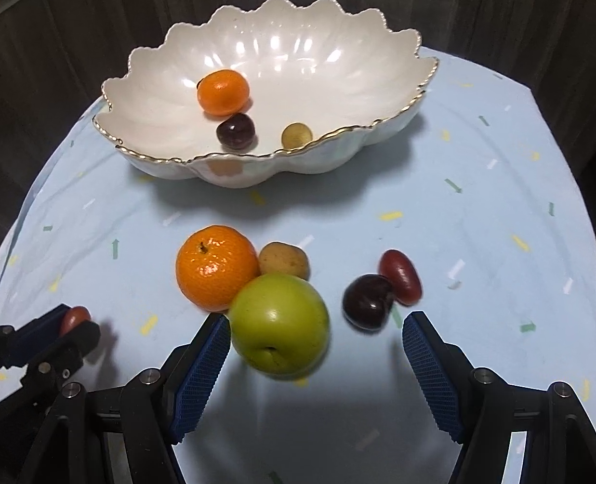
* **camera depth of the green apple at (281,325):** 118 mm
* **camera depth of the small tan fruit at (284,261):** 154 mm
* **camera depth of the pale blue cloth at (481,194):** 191 mm
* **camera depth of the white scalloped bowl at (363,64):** 254 mm
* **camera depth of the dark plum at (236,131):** 205 mm
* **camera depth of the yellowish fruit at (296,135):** 200 mm
